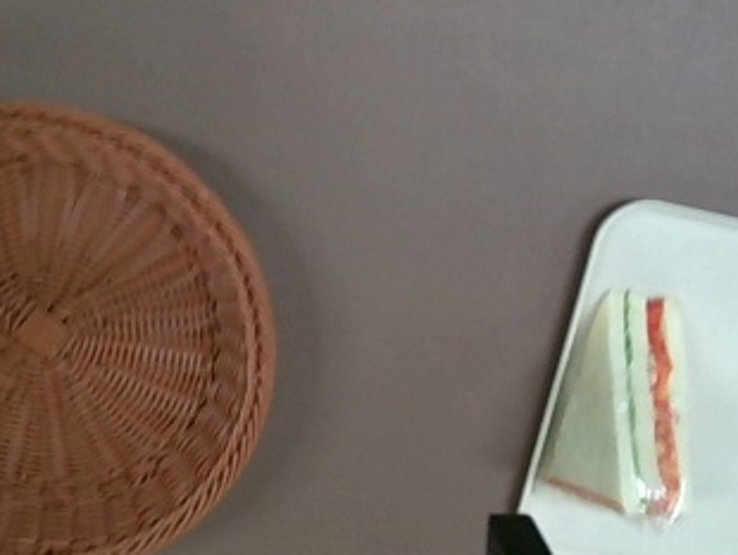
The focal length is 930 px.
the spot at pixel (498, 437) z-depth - 63.9 cm
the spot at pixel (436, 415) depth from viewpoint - 63.2 cm
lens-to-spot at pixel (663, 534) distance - 66.4 cm
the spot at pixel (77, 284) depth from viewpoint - 57.2 cm
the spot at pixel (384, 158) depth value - 58.3 cm
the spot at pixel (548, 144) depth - 58.9 cm
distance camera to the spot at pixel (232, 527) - 64.1 cm
